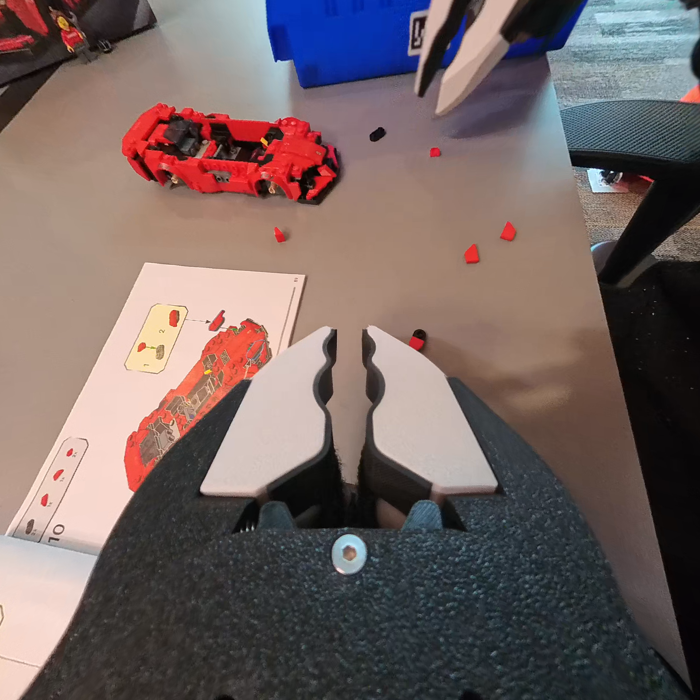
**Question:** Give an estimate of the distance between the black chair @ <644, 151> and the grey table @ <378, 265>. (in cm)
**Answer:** Somewhere around 29.4 cm.

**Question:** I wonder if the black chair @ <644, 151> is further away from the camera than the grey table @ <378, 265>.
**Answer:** yes

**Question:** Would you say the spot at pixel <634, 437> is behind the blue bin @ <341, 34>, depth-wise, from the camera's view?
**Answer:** no

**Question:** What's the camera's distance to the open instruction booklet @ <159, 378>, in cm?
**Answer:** I'd say 18.7 cm.

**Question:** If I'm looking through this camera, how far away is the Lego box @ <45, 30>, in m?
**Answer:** The Lego box @ <45, 30> sits about 0.341 m away.

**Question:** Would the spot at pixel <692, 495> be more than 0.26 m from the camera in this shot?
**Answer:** no

